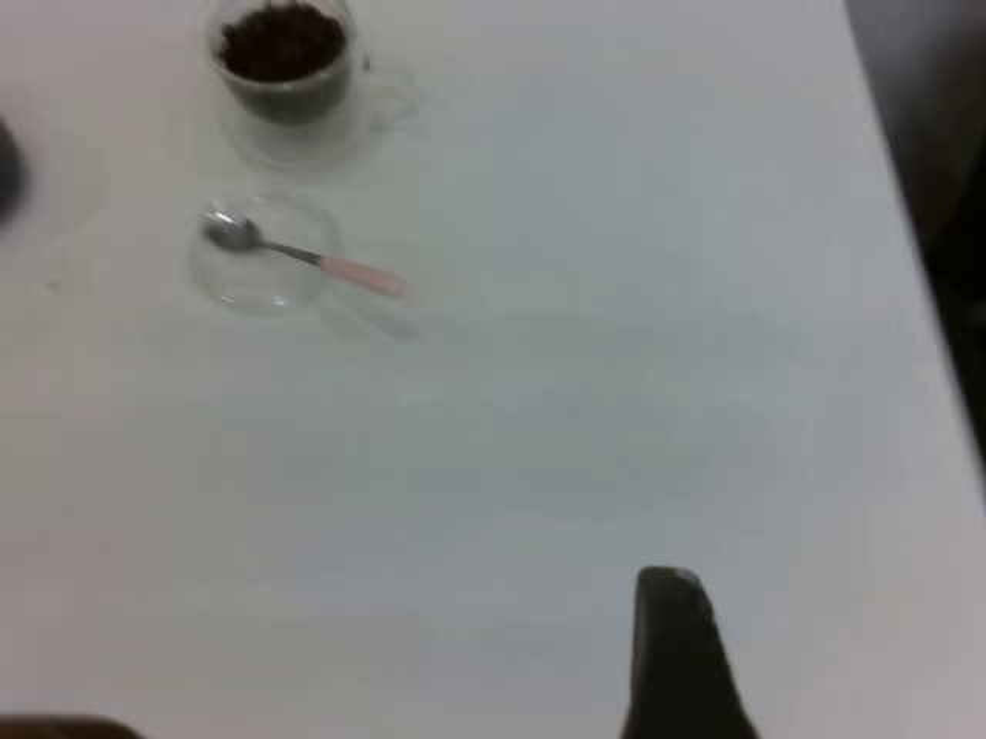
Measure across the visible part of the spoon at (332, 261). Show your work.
True size ≈ 12.6 cm
Opposite edges: (204, 225), (402, 281)
Apparent size = √((402 − 204)² + (281 − 225)²) = 206 px
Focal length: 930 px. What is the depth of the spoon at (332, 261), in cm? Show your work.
Distance from the camera = focal length × true size ÷ apparent size = 930 × 12.6 ÷ 206 = 56.9 cm
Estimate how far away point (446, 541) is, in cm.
47.9
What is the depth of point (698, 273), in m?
0.557
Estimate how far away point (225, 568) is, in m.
0.473
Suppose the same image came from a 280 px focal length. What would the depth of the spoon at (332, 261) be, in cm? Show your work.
Distance from the camera = focal length × true size ÷ apparent size = 280 × 12.6 ÷ 206 = 17.1 cm
